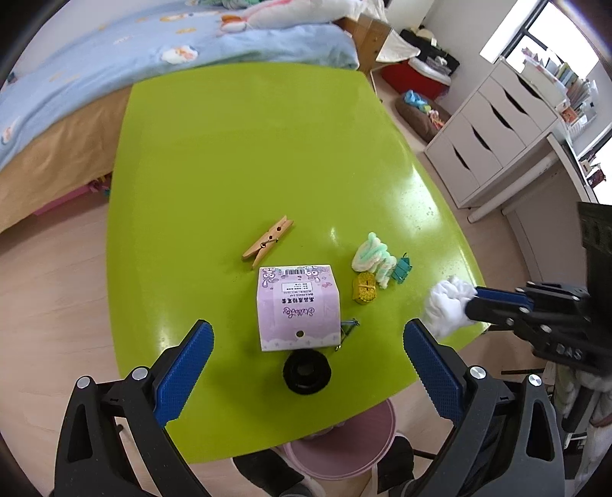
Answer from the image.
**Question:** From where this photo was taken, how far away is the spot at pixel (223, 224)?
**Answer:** Approx. 21.4cm.

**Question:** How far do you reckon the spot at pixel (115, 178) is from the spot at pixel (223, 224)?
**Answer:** Approx. 16.9cm.

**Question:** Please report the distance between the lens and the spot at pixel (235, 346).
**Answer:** Approx. 17.8cm.

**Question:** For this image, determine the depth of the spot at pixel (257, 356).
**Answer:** Approx. 18.0cm.

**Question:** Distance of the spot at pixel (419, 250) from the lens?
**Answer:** Approx. 26.4cm.

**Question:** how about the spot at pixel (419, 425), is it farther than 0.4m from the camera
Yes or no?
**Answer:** Yes.

